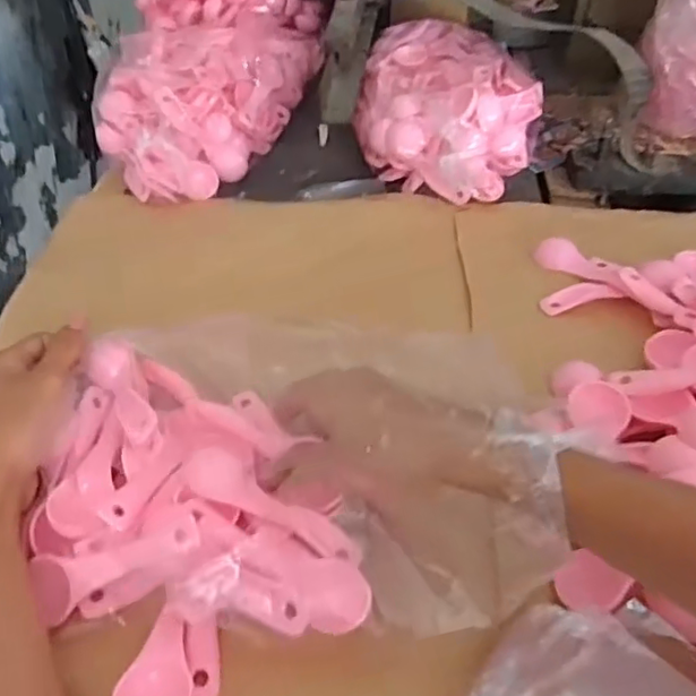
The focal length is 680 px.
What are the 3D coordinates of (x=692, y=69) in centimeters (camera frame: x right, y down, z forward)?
(31.3, -25.4, 61.1)

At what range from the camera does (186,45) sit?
693 millimetres

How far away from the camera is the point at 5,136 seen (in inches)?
46.74

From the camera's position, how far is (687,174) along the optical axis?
63.2cm

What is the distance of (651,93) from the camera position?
0.649 meters

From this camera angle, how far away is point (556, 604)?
0.361 meters

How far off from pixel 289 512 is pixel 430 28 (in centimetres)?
58.2

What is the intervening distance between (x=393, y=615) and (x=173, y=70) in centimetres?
54.3

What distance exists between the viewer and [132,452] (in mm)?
397

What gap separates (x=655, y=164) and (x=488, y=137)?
0.543 feet

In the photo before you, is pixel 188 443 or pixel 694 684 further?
pixel 188 443

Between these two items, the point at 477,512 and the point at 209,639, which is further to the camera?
the point at 209,639

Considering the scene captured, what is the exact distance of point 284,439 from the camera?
0.421 meters

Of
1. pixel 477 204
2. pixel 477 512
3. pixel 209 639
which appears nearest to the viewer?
pixel 477 512

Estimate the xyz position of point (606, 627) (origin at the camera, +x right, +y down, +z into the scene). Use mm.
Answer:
(125, 135, 337)

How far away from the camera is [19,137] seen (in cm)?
123.0

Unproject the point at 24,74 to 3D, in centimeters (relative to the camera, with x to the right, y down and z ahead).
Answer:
(-60.3, -51.0, 122.1)

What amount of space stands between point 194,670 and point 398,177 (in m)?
0.453

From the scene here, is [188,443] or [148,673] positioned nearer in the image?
[148,673]

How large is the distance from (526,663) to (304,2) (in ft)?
2.656

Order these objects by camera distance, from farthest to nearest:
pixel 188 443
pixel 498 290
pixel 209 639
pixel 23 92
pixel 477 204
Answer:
1. pixel 23 92
2. pixel 477 204
3. pixel 498 290
4. pixel 188 443
5. pixel 209 639

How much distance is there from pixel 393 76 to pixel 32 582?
545 millimetres

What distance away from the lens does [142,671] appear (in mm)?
325
